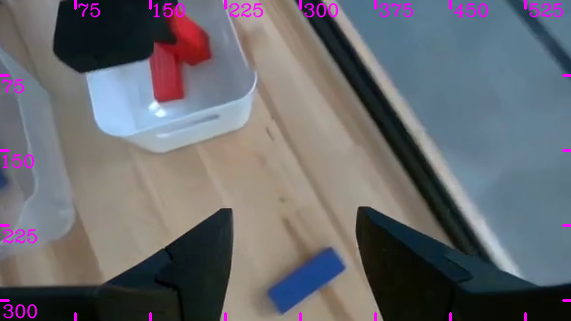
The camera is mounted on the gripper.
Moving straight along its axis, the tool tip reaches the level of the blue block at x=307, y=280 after 14.3 cm.
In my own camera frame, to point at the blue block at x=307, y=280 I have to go down.
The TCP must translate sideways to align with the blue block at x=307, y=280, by 2.4 cm right.
